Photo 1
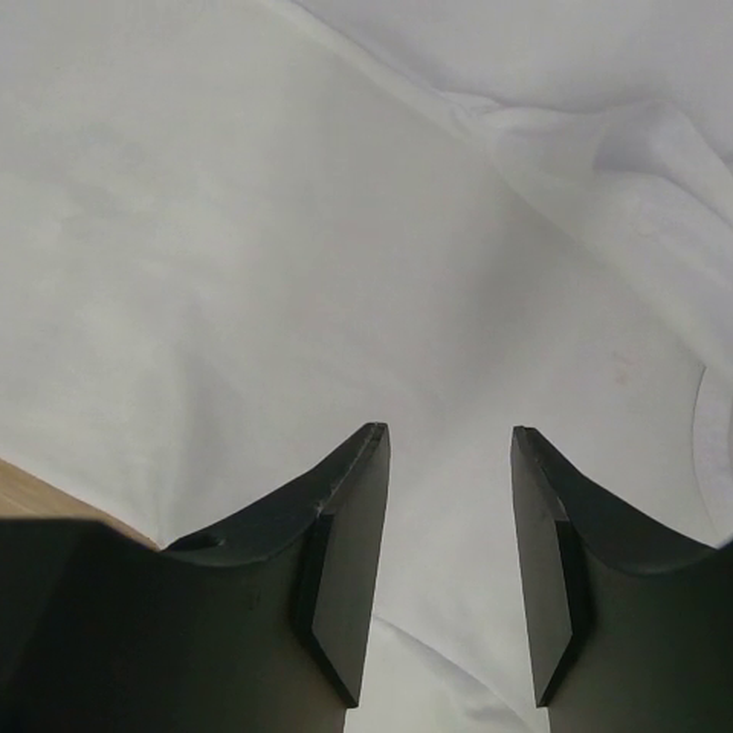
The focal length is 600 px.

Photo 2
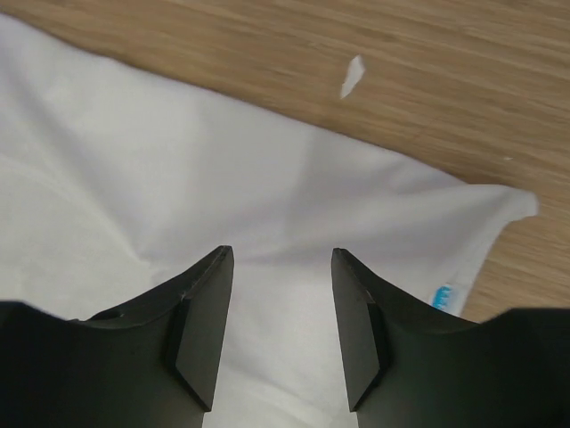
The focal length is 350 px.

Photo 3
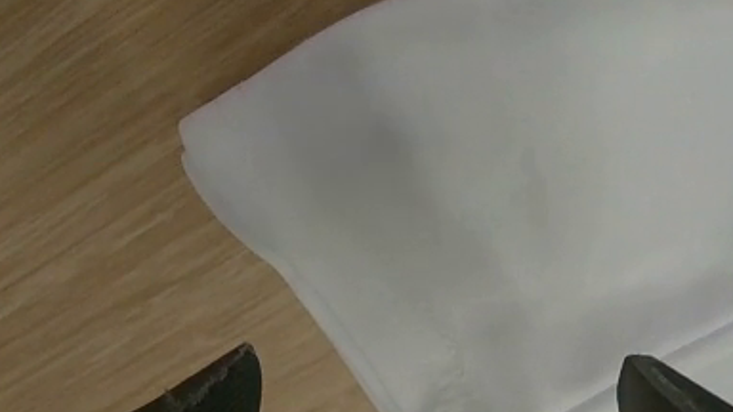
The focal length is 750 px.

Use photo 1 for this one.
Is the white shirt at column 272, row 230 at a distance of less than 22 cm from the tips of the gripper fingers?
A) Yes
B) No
A) Yes
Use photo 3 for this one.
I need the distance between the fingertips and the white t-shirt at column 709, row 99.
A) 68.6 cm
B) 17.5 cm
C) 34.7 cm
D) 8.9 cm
D) 8.9 cm
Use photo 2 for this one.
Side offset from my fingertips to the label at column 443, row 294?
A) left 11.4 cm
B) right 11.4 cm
B) right 11.4 cm
